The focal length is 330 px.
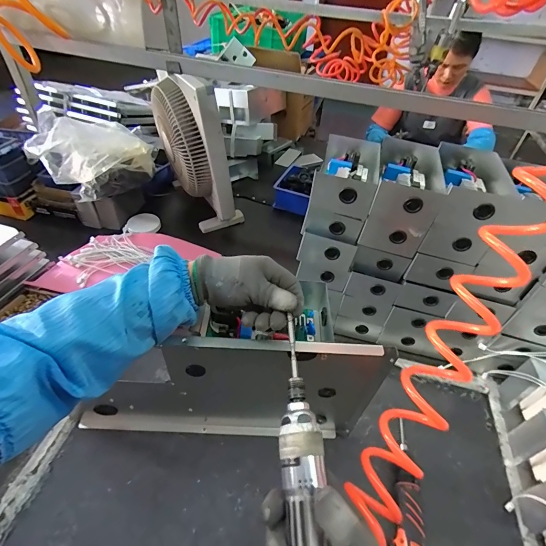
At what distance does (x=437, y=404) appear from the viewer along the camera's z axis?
712mm

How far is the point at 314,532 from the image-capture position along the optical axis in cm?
27.7

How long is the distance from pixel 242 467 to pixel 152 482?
0.505ft

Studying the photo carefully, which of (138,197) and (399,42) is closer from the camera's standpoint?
(399,42)

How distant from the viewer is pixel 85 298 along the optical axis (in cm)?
35.2

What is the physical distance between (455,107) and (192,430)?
67.5 cm

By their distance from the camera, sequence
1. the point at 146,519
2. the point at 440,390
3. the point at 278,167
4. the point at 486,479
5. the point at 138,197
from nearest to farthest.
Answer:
1. the point at 146,519
2. the point at 486,479
3. the point at 440,390
4. the point at 138,197
5. the point at 278,167

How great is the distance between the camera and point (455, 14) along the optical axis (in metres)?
0.794

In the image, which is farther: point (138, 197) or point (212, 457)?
point (138, 197)

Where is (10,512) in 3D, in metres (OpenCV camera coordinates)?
(-0.416, 0.379, 0.544)

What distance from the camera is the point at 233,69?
1.480 feet

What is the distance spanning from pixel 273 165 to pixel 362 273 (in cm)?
80.1

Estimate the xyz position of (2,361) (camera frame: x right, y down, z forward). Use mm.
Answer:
(-226, 74, 284)

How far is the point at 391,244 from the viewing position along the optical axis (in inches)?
23.80

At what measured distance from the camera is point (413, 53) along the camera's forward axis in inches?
34.33

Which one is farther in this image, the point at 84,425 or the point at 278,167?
the point at 278,167

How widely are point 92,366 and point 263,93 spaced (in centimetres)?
117.1

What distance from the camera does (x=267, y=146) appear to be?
1.373m

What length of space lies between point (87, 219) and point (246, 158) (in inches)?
22.97

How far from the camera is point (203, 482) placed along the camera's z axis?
1.913 ft

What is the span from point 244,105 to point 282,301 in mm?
1068

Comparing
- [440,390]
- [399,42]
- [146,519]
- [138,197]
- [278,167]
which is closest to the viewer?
[146,519]

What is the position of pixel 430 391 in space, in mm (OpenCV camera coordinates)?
(345, 260, 729)
